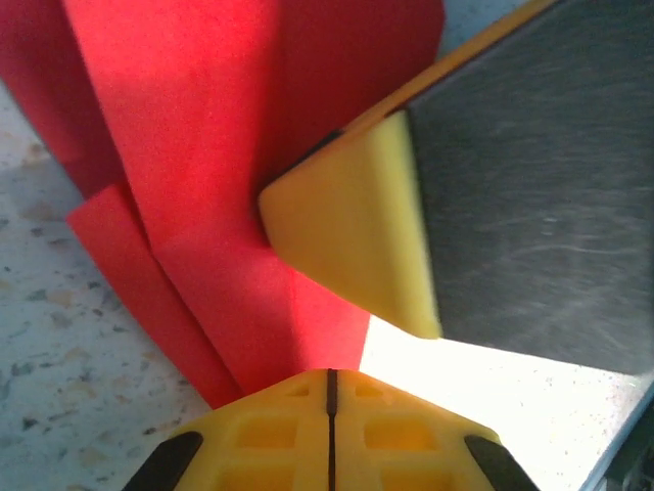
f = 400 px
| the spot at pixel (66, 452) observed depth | 7.0 centimetres |
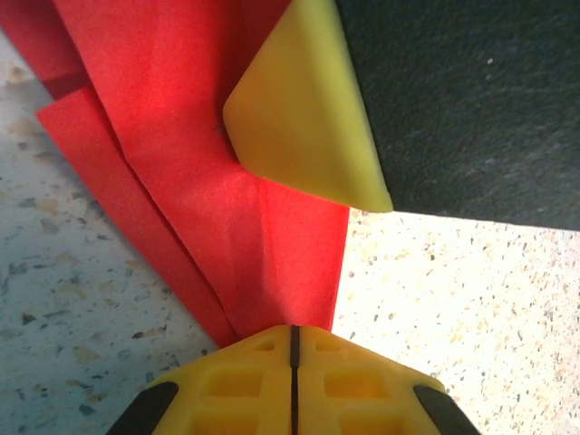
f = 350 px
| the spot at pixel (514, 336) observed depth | 15.3 centimetres |
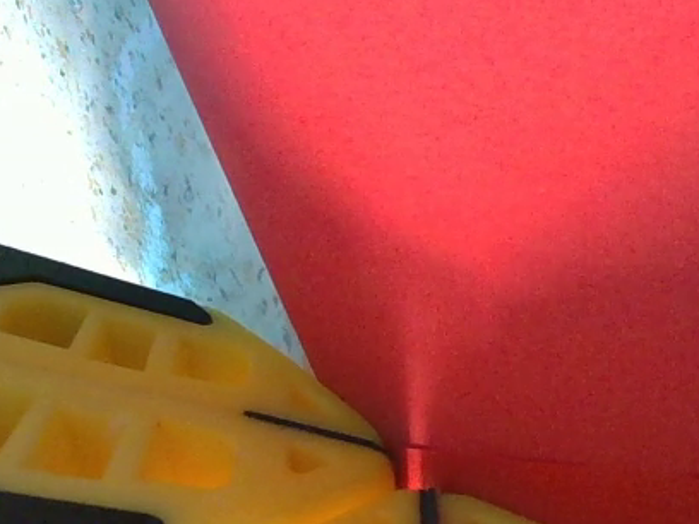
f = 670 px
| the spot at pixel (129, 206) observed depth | 15.4 centimetres |
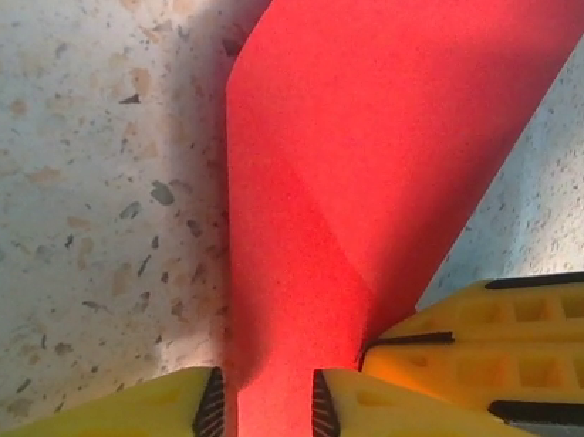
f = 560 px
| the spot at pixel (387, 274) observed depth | 13.8 centimetres |
